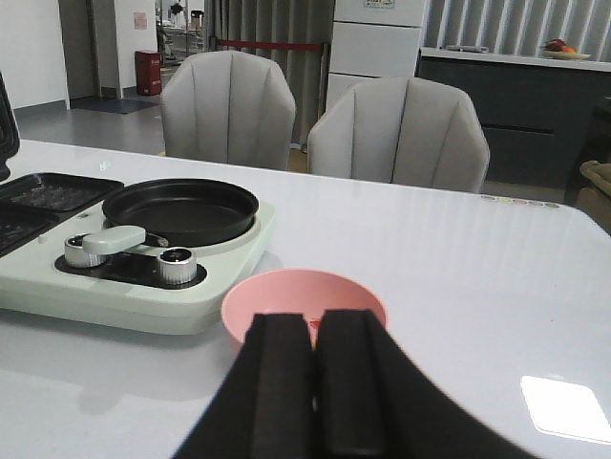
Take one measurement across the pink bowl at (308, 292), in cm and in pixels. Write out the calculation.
True span ≈ 12.9 cm
Opposite edges: (222, 313), (377, 297)
Span in the image = √((377 − 222)² + (313 − 297)²) = 156 px
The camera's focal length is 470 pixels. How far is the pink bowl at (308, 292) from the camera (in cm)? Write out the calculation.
Depth = focal length × true span / span in the image = 470 × 12.9 / 156 = 38.9 cm
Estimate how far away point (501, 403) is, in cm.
37.4
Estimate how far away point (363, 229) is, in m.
0.678
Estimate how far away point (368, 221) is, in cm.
71.1
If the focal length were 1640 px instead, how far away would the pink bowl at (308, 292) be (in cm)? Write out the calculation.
Depth = focal length × true span / span in the image = 1640 × 12.9 / 156 = 135.6 cm
